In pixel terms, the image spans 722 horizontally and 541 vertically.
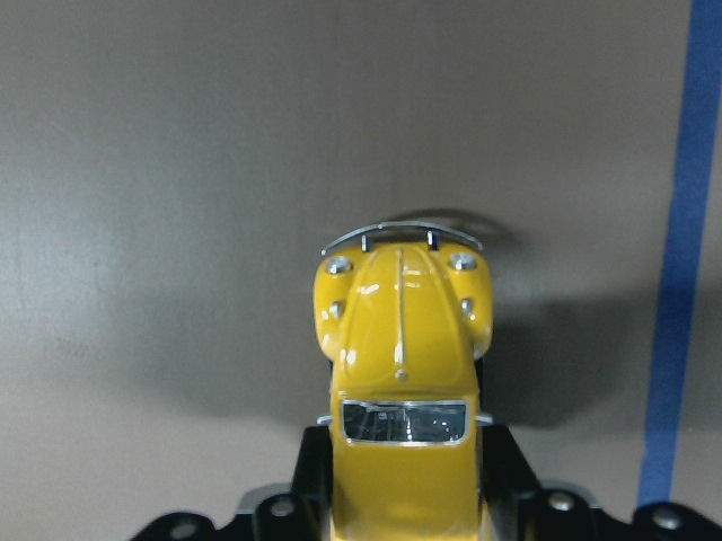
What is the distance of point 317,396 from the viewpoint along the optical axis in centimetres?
17.0

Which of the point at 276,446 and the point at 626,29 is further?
the point at 276,446

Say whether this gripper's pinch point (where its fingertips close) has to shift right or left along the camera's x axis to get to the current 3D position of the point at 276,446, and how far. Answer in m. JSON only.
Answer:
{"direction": "left", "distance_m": 0.041}

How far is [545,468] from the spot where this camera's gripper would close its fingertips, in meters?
0.047

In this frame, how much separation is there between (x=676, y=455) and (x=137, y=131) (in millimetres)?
195

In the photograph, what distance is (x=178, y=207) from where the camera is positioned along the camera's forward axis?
0.526 feet

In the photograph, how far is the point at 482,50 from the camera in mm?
145

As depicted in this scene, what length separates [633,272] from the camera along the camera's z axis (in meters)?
0.154

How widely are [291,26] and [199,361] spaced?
10.6 cm

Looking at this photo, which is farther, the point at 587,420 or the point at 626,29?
the point at 587,420

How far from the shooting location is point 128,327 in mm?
170

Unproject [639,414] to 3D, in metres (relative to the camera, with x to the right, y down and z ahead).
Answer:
(0.086, 0.044, 0.163)

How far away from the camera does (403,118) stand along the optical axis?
150mm

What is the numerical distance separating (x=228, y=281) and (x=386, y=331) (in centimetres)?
6.1

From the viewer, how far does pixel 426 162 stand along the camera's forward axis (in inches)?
5.99

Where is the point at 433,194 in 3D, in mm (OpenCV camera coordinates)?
(20, -23, 154)

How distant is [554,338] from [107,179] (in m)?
0.145

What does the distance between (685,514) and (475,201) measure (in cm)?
9.1

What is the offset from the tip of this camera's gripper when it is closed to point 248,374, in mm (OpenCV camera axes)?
(-50, -24, 10)

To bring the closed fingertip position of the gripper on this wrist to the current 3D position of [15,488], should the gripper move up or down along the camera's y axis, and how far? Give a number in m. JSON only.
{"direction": "down", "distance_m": 0.020}

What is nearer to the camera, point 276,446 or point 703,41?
point 703,41

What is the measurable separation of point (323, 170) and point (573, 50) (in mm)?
77

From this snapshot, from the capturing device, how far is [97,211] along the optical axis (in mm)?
162

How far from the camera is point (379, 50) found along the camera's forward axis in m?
0.147

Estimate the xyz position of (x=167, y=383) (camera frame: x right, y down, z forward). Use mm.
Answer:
(-65, 37, 173)
